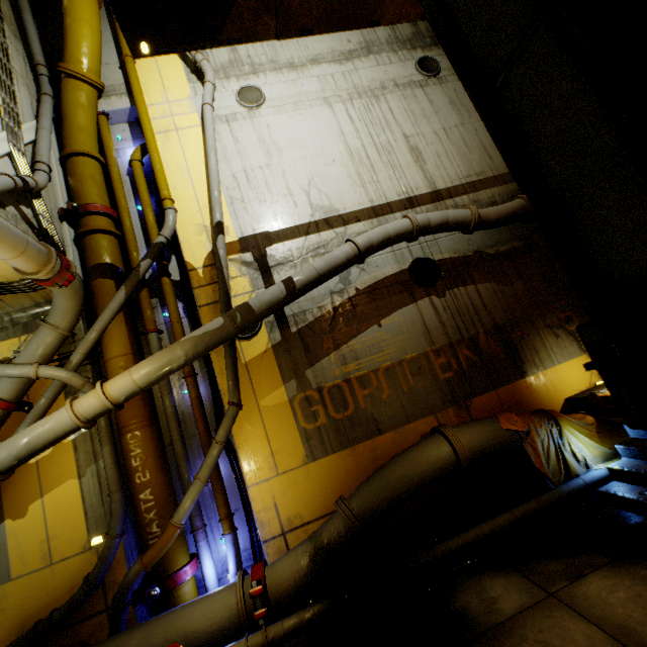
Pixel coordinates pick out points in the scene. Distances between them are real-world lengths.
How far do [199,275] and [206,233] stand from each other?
1.13 metres

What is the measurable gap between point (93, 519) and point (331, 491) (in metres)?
4.58

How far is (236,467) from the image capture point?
7066 millimetres

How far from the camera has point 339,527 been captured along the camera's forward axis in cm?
551

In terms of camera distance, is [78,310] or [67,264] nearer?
[67,264]

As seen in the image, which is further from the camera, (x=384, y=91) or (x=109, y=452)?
(x=384, y=91)

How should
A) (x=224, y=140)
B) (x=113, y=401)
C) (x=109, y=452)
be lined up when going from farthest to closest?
(x=224, y=140), (x=109, y=452), (x=113, y=401)

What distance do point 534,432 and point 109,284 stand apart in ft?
30.6

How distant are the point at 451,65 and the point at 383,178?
5052 mm

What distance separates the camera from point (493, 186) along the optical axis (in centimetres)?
925

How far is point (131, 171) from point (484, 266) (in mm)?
9724

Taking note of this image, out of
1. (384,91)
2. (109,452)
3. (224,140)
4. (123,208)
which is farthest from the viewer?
(384,91)

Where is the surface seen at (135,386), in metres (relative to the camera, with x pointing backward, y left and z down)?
(-5.77, 3.34, 1.13)

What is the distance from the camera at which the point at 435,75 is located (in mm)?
10086

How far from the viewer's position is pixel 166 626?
4.95 m

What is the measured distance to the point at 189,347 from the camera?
236 inches

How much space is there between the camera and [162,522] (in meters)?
6.08

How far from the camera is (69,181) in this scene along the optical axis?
779cm

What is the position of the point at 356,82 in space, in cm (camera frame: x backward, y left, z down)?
(-972, -99, -724)

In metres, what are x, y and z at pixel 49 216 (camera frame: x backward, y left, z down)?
(-6.64, 5.63, -2.19)

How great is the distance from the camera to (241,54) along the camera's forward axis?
953cm

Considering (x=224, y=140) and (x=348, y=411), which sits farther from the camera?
(x=224, y=140)

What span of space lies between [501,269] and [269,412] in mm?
6971
